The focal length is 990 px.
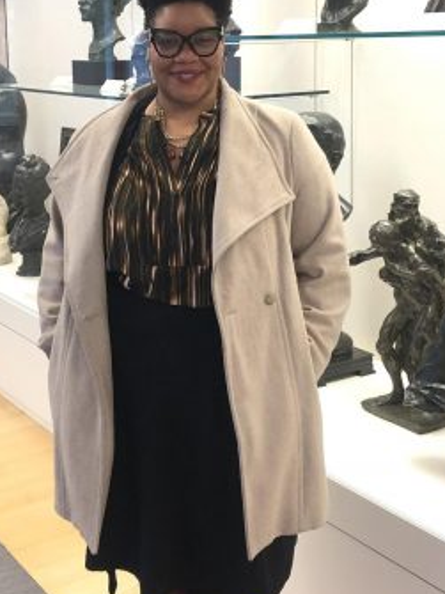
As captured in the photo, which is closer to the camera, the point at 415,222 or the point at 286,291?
the point at 286,291

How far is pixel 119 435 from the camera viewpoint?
5.86 feet

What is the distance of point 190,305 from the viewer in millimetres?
1663

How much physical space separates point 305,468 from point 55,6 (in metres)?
2.70

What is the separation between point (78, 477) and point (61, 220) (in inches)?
18.8

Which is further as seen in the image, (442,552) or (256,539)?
(442,552)

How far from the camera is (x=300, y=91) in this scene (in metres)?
2.90

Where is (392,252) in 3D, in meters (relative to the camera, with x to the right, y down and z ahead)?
(0.44, -0.12, 2.59)

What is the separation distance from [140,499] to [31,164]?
107 inches

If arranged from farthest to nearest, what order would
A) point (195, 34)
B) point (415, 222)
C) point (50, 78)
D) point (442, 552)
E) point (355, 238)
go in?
point (50, 78), point (355, 238), point (415, 222), point (442, 552), point (195, 34)

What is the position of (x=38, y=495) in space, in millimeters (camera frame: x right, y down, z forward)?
(-598, 640, 3234)

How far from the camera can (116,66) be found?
3.55 meters

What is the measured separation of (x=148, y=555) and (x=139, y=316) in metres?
0.43

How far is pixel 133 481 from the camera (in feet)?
5.95

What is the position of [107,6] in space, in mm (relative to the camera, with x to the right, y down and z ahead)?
(-422, -1068, 3542)

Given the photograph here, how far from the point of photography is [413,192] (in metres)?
2.60

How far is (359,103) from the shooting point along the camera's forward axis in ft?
9.52

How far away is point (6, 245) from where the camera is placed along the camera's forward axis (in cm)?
439

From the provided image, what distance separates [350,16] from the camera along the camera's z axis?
262 centimetres

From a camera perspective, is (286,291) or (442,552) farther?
(442,552)

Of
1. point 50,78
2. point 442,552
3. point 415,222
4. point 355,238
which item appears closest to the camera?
point 442,552

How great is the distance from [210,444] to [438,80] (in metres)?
1.41

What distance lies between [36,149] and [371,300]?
1884mm
